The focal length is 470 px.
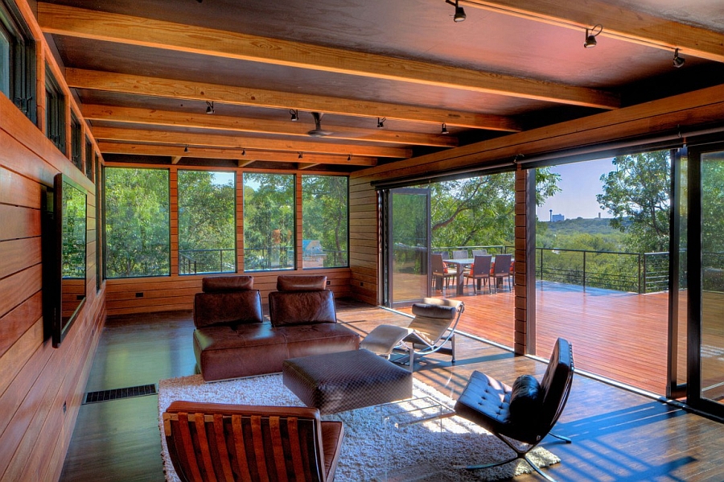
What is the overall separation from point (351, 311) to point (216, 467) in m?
6.17

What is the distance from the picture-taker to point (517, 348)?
5422mm

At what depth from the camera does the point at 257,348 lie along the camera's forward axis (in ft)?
14.8

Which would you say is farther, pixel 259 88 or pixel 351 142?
pixel 351 142

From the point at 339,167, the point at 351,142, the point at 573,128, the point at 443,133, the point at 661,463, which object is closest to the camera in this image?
the point at 661,463

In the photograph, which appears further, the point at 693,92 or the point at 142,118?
the point at 142,118

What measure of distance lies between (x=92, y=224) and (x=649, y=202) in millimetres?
9791

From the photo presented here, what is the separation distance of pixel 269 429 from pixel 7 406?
35.8 inches

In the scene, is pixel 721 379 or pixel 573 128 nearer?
pixel 721 379

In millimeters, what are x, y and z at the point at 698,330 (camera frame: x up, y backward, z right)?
(-705, -3715, 2658)

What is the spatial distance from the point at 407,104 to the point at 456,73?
1.32 meters

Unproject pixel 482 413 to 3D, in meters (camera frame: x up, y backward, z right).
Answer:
(-1.03, -2.81, 0.72)

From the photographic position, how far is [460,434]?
3.34 m

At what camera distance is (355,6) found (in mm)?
2545

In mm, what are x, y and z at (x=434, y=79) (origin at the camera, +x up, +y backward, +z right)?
(1211, -3523, 545)

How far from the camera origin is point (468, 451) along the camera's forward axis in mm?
3084

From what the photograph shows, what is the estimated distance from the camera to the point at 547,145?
505 centimetres

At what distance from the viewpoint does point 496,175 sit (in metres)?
13.7

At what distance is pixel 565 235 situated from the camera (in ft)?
37.0

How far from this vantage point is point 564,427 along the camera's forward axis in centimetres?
345

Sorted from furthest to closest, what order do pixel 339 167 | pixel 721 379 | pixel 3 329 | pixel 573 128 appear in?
pixel 339 167 > pixel 573 128 > pixel 721 379 > pixel 3 329

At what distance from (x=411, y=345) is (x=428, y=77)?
2607 mm

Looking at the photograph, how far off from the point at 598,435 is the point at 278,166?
732 cm
